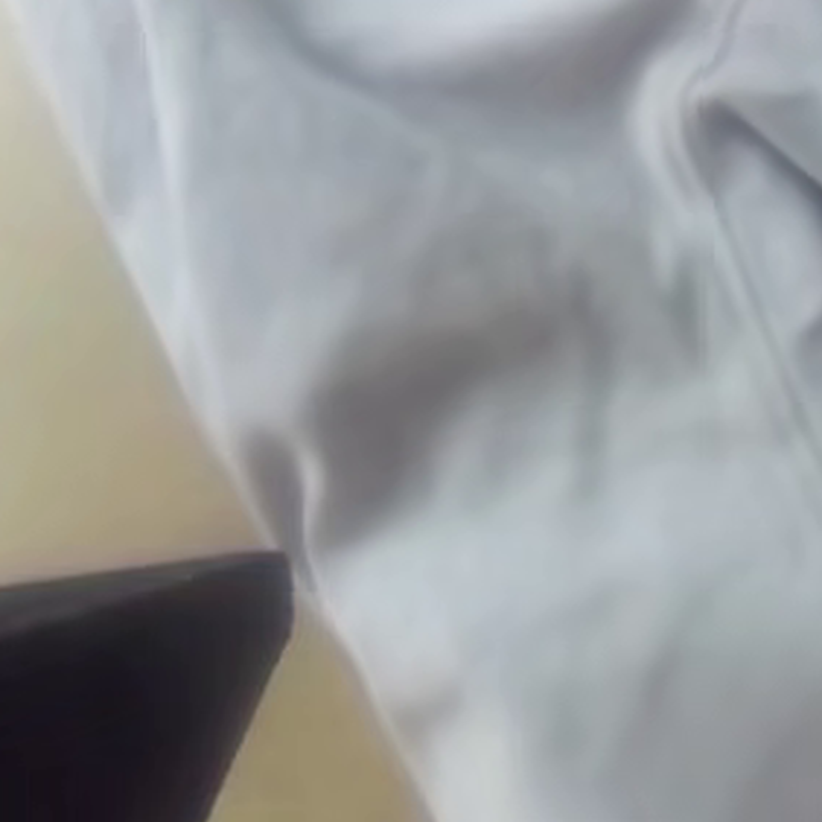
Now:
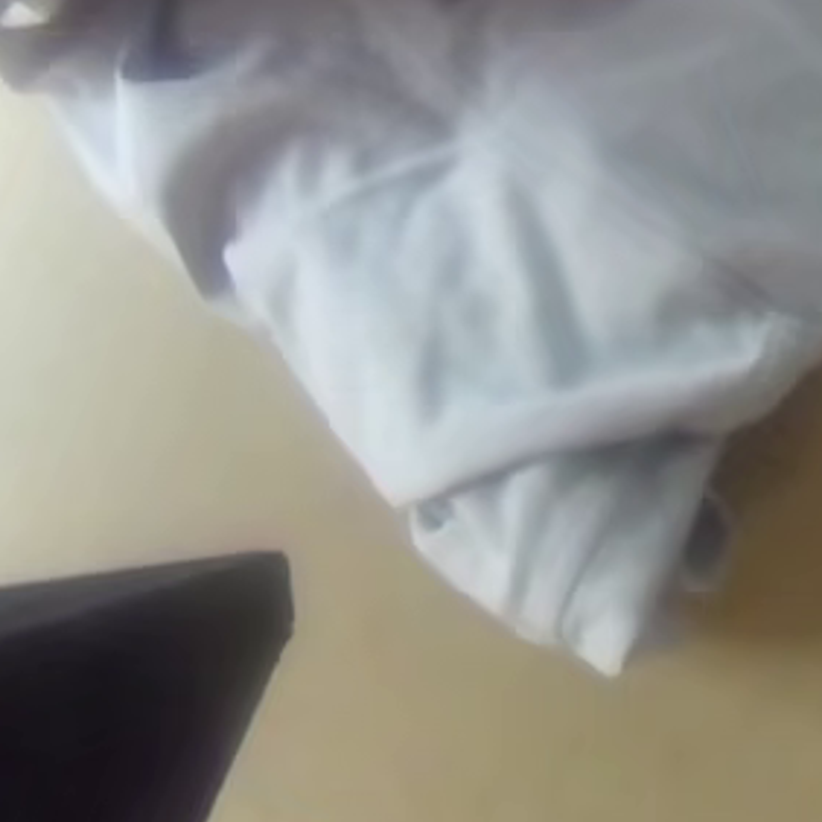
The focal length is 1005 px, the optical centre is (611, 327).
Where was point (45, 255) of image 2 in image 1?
[28, 388]
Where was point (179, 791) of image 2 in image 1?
on the gripper
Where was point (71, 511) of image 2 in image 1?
hidden
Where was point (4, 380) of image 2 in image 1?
out of view
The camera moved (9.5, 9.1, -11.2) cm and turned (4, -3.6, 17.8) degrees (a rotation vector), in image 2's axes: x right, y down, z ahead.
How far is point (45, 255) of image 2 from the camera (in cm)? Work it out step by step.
Same point in image 1: (28, 388)
Lens distortion: too large to triangulate
Depth ~ 31.5 cm
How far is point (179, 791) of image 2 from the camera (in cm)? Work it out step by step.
Same point in image 1: it moves with the camera, so can't triangulate
Depth ~ 7.7 cm
